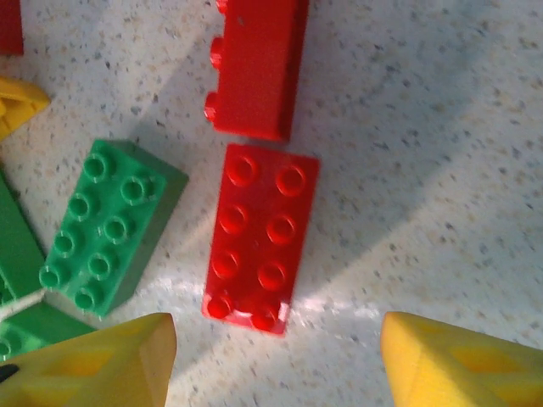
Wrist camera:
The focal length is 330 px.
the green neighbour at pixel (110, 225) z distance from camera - 11.8 cm
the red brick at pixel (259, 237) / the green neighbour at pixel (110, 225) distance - 5.4 cm
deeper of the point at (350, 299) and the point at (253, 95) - the point at (350, 299)
